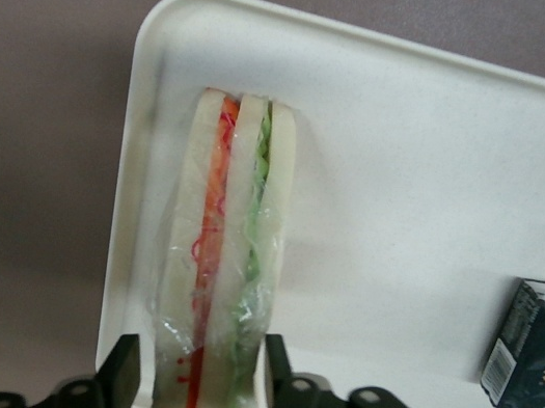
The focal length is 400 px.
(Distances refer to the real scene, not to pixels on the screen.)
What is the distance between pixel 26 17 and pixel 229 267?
0.167 m

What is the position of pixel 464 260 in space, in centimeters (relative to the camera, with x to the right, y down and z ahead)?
(10.2, 3.0, 21.8)

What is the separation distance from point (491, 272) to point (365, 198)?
0.079 metres

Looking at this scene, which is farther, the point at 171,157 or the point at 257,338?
the point at 171,157

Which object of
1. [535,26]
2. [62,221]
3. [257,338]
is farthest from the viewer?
[62,221]

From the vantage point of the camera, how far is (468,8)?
0.181m

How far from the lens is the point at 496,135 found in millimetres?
196

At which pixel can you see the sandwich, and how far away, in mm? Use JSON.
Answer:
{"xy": [222, 275], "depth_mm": 151}

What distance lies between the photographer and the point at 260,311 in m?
0.153

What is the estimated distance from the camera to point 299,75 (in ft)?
0.636

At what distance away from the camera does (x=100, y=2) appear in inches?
7.53

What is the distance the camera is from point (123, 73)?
0.203 meters

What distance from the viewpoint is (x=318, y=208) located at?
21.6cm

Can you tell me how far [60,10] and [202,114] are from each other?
0.311 ft

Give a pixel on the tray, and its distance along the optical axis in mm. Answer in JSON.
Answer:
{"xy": [408, 172], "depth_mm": 205}

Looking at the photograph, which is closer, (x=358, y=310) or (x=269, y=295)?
(x=269, y=295)

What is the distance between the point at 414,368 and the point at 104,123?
0.749ft

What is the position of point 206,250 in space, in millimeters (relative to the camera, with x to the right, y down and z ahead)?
(-25, 18, 152)

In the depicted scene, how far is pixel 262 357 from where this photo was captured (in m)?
0.160
